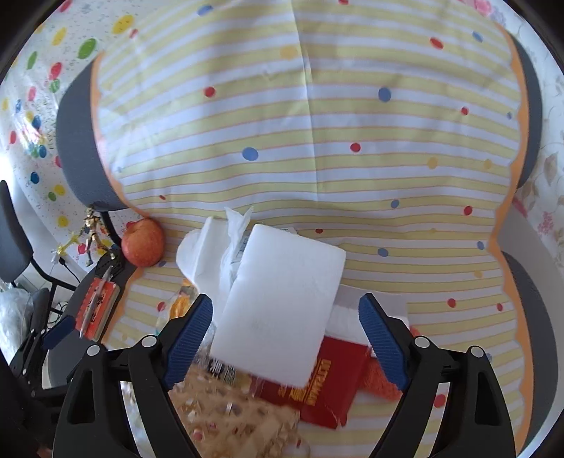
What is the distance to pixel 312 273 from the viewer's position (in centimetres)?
14.1

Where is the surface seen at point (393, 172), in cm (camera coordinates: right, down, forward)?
(11.3, -7.0, 19.6)

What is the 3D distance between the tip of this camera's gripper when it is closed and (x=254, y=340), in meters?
0.035

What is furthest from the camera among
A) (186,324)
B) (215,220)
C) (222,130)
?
(215,220)

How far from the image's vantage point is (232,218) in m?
0.215

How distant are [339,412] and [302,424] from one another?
3.3 cm

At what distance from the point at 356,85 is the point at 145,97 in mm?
211

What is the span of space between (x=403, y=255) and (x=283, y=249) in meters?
0.183

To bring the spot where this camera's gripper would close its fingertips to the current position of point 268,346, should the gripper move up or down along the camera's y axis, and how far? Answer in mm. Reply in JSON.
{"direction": "down", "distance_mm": 32}

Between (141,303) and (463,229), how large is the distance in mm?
467

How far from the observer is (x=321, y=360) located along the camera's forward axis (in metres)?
0.147

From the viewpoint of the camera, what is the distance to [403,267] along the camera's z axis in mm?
237

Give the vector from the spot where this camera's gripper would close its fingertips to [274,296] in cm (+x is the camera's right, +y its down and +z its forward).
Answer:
(-0.8, 0.0, 0.8)

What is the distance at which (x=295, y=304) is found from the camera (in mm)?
135

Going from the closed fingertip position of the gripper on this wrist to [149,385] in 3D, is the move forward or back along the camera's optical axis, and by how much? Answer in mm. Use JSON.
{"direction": "back", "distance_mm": 82}

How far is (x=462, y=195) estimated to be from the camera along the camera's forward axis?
201 millimetres

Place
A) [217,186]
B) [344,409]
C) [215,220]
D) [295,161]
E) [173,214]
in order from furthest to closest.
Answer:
[173,214], [215,220], [217,186], [295,161], [344,409]

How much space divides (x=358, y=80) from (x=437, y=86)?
8.7 centimetres

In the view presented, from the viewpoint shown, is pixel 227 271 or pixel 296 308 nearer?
pixel 296 308

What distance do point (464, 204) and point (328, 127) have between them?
0.676ft

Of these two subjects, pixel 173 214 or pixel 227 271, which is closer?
pixel 227 271

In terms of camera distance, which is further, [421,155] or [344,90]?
[421,155]

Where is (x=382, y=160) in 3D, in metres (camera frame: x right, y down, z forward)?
(0.097, -0.079, 0.188)

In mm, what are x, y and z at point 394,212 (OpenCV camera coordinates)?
(130, -32, 231)

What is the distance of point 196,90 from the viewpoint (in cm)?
14.9

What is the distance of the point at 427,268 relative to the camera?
22.8 centimetres

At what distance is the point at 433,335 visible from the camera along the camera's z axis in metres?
0.173
